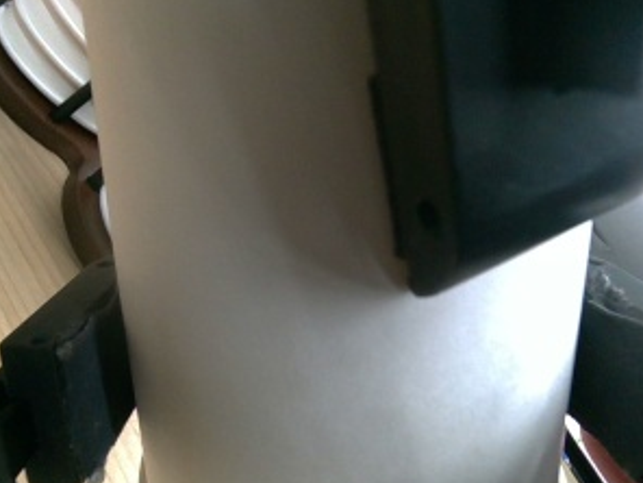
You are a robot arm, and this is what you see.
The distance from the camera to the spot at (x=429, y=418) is 2.3 inches.
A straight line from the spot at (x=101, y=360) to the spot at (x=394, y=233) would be 1.8 inches long.
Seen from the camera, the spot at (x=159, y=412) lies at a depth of 2.6 inches.
